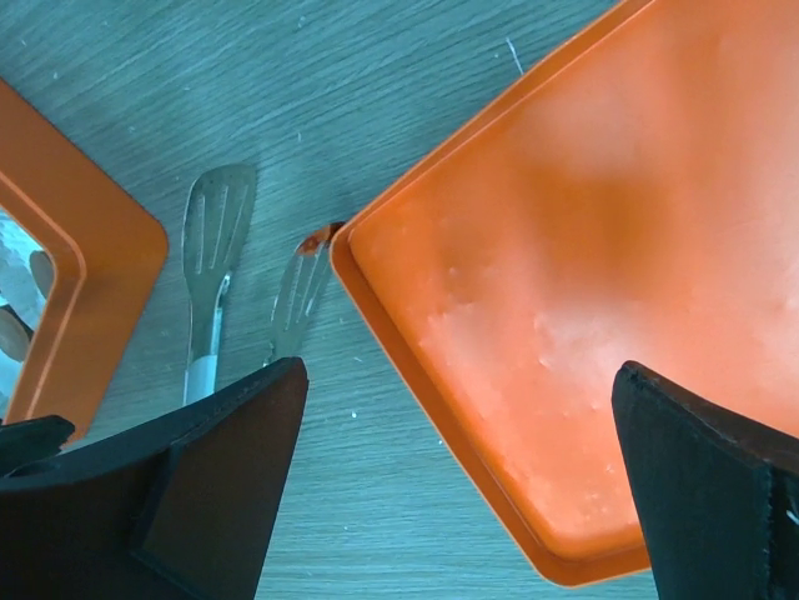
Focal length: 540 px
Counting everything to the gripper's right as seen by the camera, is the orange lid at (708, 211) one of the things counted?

yes

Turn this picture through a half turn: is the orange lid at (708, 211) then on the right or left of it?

left

